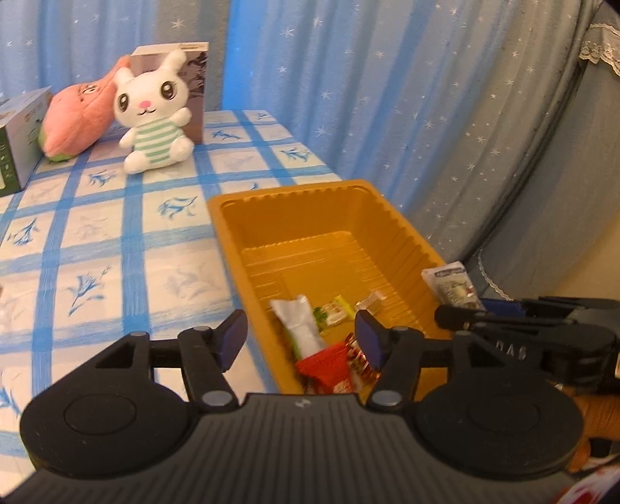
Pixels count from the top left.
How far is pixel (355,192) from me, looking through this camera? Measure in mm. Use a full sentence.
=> The camera is separated from pixel (355,192) by 374 mm.
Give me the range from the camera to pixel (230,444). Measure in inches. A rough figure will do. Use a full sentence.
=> The depth of pixel (230,444) is 2 in.
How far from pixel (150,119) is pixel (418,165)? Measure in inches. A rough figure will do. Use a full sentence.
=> The direct distance between pixel (418,165) and pixel (150,119) works out to 33 in.
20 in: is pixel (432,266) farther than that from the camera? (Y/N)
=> N
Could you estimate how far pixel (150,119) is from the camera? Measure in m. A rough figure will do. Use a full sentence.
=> Pixel (150,119) appears at a camera distance of 0.36 m.
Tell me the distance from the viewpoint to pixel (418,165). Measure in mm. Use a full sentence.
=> Pixel (418,165) is at a depth of 920 mm.
